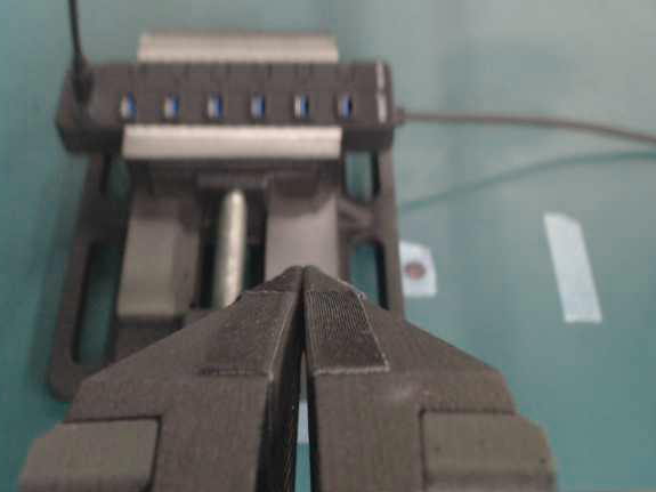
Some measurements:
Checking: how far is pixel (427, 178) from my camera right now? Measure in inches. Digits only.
15.5

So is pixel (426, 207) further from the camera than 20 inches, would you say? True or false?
false

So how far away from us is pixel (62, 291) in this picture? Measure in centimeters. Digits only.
34.8

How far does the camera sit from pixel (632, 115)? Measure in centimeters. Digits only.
42.2

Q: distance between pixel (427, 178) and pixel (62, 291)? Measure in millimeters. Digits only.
196

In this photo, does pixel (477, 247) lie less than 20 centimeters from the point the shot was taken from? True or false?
false

